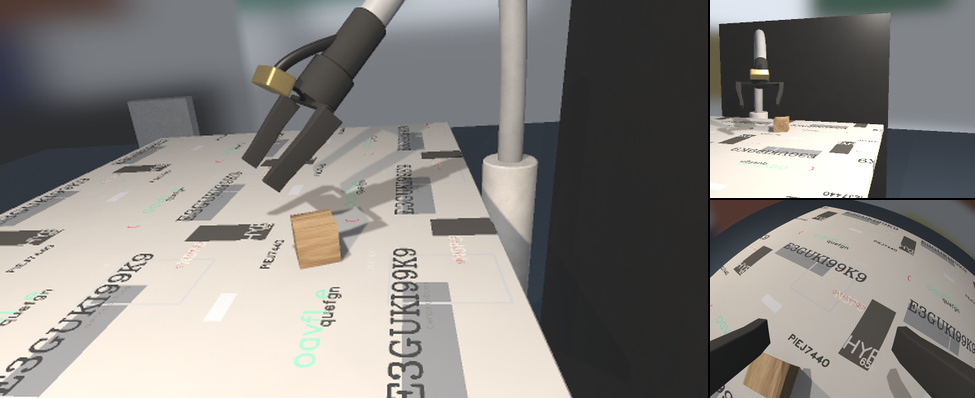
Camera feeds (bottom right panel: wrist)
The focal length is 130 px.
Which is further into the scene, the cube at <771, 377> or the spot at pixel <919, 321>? spot at pixel <919, 321>
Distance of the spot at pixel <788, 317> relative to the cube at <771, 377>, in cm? 10.9
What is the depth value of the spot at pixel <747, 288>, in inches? 8.8
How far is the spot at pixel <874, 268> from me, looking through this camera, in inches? 11.1
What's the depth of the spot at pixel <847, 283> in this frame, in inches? 9.8
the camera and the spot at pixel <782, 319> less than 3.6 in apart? nope
